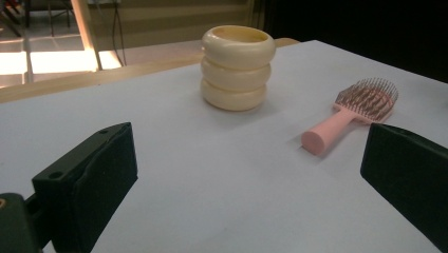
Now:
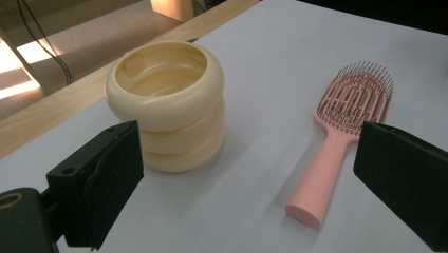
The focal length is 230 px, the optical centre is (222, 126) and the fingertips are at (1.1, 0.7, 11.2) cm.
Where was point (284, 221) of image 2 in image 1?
[298, 150]
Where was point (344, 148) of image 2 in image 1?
[351, 118]
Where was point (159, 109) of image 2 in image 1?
[232, 49]
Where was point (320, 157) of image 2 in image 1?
[332, 118]
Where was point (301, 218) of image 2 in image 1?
[312, 147]
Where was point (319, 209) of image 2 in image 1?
[327, 138]
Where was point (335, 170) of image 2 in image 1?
[341, 127]
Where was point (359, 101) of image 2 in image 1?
[368, 99]
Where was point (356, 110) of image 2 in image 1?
[364, 102]
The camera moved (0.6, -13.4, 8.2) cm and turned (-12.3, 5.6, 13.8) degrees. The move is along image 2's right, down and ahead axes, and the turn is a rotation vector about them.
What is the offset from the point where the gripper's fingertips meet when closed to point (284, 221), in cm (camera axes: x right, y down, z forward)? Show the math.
In image 1: (298, 150)
Lens distortion: small
With the camera's turn undone = (298, 150) rotated by (12.3, -5.6, -13.8) degrees = (272, 85)
Parallax in y = 85 − 221 = -136 px
Pixels from centre = 85 − 126 = -41 px
Depth = (focal length × move down − pixels from centre × move ahead) ÷ parallax = (230 × (-13.4) − (-41) × 8.2) ÷ (-136) = (-3082 − (-336.2)) ÷ (-136) = -2745.8 ÷ (-136) = 20.2 cm
Right of the camera ≈ 5.4 cm
Down from the camera ≈ 8.5 cm
Offset = (right, down, depth) − fingertips = (5.4, 8.5, 20.2) − (1.1, 0.7, 11.2) = (4.3, 7.8, 9.0) cm
Between the fingers? no
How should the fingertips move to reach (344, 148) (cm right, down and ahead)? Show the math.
In image 1: (351, 118)
Lens distortion: small
With the camera's turn undone = (351, 118) rotated by (12.3, -5.6, -13.8) degrees = (317, 41)
Parallax in y = 41 − 148 = -107 px
Pixels from centre = 41 − 126 = -85 px
Depth = (focal length × move down − pixels from centre × move ahead) ÷ parallax = (230 × (-13.4) − (-85) × 8.2) ÷ (-107) = (-3082 − (-697)) ÷ (-107) = -2385 ÷ (-107) = 22.3 cm
Right of the camera = (x − centre x) × depth ÷ focal length = (344 − 222) × 22.3 ÷ 230 = 11.8 cm
Down from the camera = (y − centre y) × depth ÷ focal length = (148 − 126) × 22.3 ÷ 230 = 2.1 cm
Offset = (right, down, depth) − fingertips = (11.8, 2.1, 22.3) − (1.1, 0.7, 11.2) = (10.7, 1.4, 11.1) cm
Between the fingers? no
